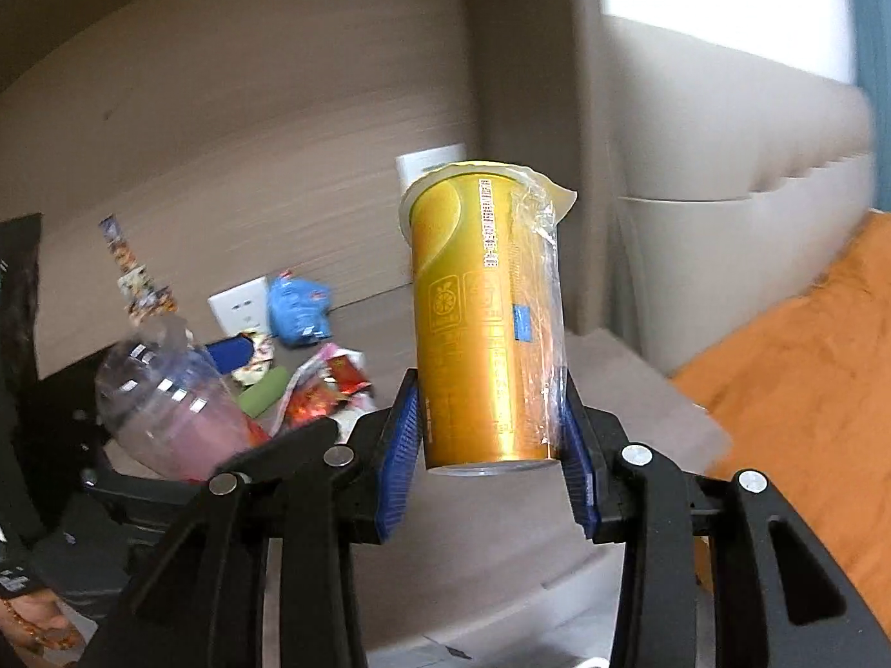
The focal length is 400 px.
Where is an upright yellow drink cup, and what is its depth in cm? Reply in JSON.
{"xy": [489, 327], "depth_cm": 10.6}
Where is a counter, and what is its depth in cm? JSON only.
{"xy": [625, 378], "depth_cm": 38.4}
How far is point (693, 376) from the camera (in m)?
0.618
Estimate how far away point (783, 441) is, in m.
0.520
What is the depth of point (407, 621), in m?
0.202
